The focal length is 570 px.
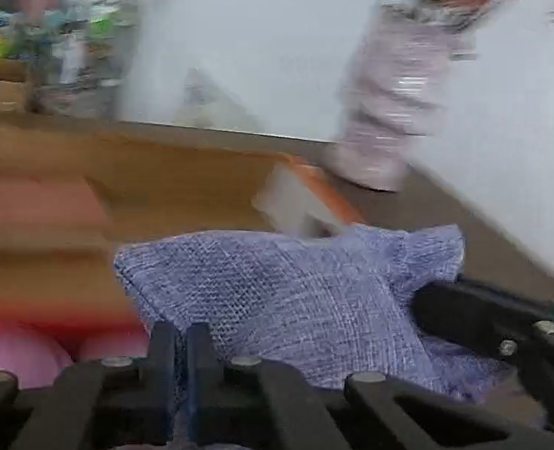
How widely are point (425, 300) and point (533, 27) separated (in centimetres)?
72.2

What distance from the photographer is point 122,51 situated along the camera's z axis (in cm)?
205.6

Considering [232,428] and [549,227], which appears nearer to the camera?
[232,428]

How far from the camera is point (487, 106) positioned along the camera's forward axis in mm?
842

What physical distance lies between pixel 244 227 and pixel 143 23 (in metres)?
1.64

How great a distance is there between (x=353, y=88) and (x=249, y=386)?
67.3cm

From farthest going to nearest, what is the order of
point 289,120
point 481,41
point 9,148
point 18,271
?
point 289,120
point 481,41
point 9,148
point 18,271

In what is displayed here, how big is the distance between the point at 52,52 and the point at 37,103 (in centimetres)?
22.3

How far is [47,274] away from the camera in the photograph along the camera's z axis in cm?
37.7

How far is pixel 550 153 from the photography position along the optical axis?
0.75 meters

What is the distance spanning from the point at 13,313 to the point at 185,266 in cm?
12.9

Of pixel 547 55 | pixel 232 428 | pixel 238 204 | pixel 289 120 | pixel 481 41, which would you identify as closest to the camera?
pixel 232 428

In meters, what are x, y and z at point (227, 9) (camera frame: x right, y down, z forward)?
(-0.127, -0.600, 1.496)

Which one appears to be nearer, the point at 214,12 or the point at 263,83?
the point at 263,83

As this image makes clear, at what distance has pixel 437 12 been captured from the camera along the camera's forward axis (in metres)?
0.66

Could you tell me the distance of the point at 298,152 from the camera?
0.80m

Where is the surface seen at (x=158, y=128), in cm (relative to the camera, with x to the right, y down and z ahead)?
(-15.1, -12.4, 70.5)

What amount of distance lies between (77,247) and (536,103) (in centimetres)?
67.8

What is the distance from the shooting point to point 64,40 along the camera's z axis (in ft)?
6.54

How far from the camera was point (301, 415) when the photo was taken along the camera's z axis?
0.09 meters

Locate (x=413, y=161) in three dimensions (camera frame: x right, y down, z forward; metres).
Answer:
(0.242, -0.108, 0.971)

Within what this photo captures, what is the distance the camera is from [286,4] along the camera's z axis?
127.3 centimetres
